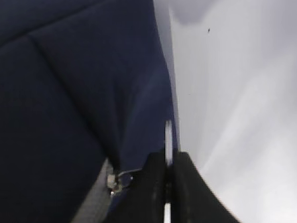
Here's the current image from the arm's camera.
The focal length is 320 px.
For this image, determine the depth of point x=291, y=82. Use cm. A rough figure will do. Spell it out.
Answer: Eighteen centimetres.
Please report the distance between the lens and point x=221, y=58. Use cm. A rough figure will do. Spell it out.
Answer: Nineteen centimetres.
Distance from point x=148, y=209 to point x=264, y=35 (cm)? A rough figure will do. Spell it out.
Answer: Thirteen centimetres.
